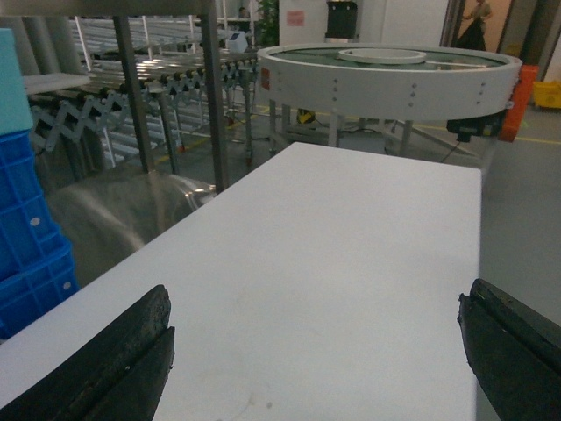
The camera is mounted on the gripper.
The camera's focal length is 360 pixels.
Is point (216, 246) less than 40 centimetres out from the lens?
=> no
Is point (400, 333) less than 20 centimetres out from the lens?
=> no
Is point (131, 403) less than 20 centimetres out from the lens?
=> yes
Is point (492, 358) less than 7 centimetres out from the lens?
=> no
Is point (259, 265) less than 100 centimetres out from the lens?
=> yes
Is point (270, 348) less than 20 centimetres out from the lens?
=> no
